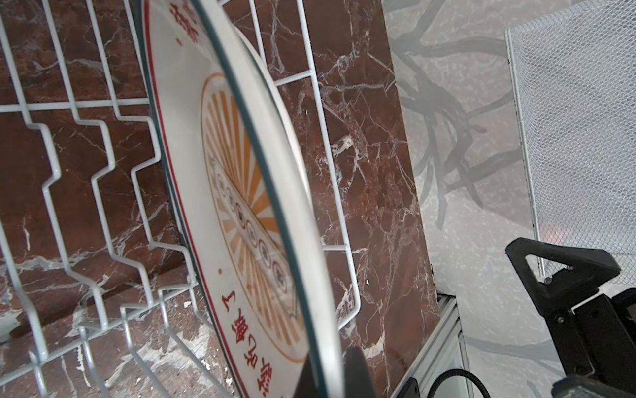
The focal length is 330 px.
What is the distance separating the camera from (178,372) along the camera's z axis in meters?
0.31

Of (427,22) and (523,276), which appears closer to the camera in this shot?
(523,276)

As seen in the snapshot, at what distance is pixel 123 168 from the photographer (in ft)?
0.90

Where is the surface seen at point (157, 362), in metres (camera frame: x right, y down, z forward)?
(-0.132, 0.126, 0.294)

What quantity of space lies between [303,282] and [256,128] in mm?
28

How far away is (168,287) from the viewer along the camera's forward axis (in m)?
0.30

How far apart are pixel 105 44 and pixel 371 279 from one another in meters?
0.42

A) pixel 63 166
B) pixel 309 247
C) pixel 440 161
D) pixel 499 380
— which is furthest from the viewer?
pixel 499 380

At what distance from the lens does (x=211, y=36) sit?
0.07 meters

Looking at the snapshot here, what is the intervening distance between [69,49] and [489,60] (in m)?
0.58

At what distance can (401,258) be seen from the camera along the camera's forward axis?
0.58 metres

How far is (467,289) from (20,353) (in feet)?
2.30

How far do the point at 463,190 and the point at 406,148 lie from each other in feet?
0.49

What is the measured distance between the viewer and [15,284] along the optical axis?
0.761ft

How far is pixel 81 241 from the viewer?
256mm

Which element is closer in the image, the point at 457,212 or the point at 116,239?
the point at 116,239

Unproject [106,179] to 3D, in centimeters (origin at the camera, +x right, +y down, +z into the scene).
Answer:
(-16.3, -1.5, 26.7)

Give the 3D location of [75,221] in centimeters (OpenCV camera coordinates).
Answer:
(-17.5, 1.4, 25.4)

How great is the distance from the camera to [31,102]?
23.6 cm

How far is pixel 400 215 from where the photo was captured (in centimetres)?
58.3

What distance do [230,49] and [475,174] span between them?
2.106ft

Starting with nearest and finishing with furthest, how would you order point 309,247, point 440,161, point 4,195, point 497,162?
point 309,247 → point 4,195 → point 497,162 → point 440,161

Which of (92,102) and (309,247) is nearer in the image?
(309,247)
